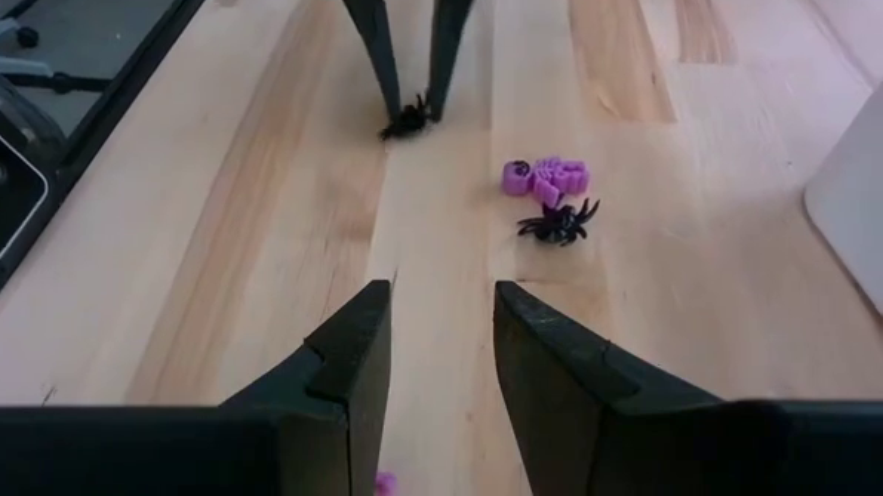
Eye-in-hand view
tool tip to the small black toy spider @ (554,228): 9.4 cm
